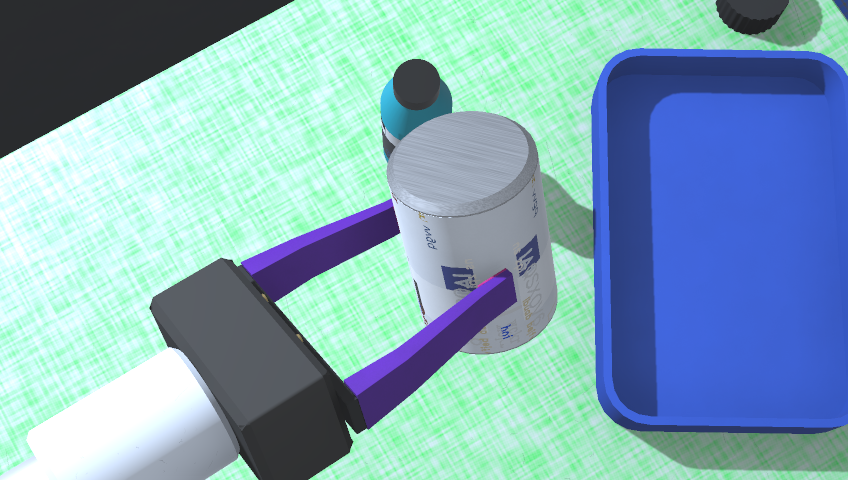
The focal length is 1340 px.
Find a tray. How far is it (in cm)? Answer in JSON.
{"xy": [721, 241], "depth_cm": 95.6}
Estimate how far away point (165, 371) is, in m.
0.612
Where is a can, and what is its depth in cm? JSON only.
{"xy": [475, 221], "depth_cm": 62.5}
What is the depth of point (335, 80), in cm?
98.7
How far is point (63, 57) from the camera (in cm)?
156.3
